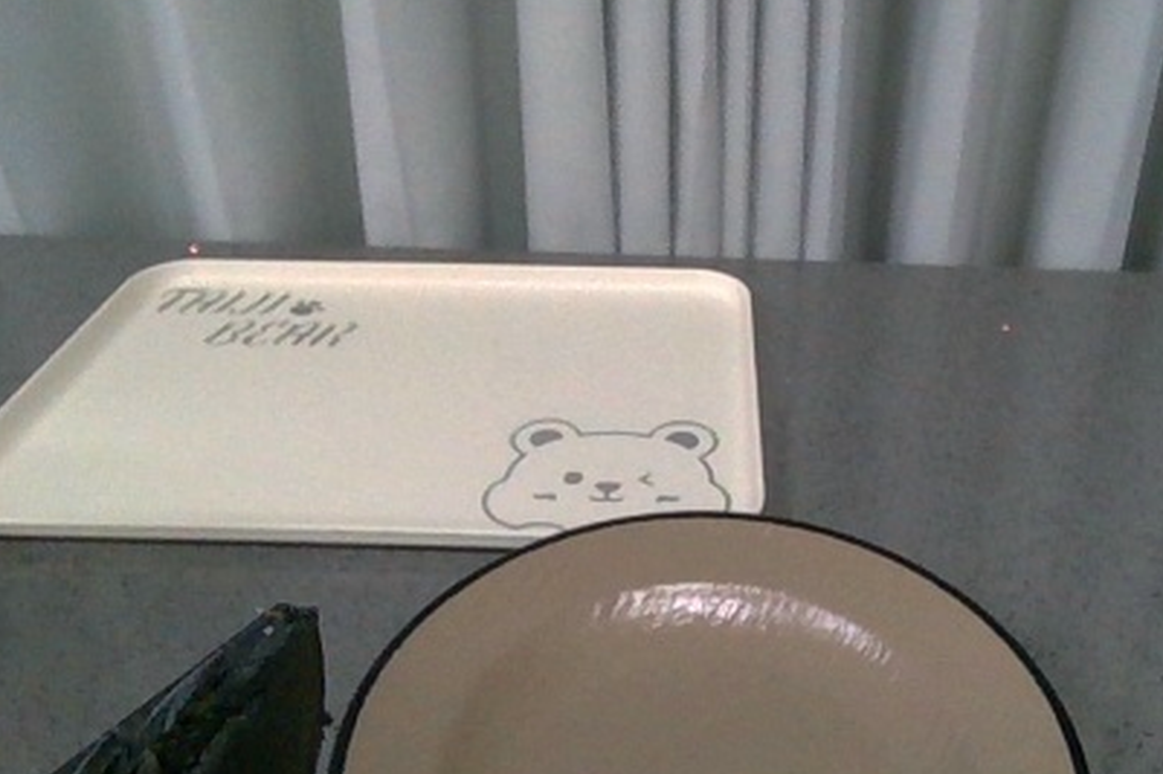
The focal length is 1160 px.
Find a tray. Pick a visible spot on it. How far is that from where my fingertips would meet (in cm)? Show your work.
Where the fingertips would meet: at (761, 644), depth ≈ 10.0 cm
Tray: at (369, 401), depth ≈ 60.3 cm
Forward = object depth − fingertip depth = 60.3 − 10.0 = 50.3 cm
Right of the fingertips ≈ -16.5 cm
Down from the fingertips ≈ -1.4 cm
Straight-line distance = √(forward² + right² + down²) = √(50.3² + (-16.5)² + (-1.4)²) = 53.0 cm
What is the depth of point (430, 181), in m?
0.75
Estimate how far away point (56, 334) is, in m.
0.67
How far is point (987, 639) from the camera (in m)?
0.38
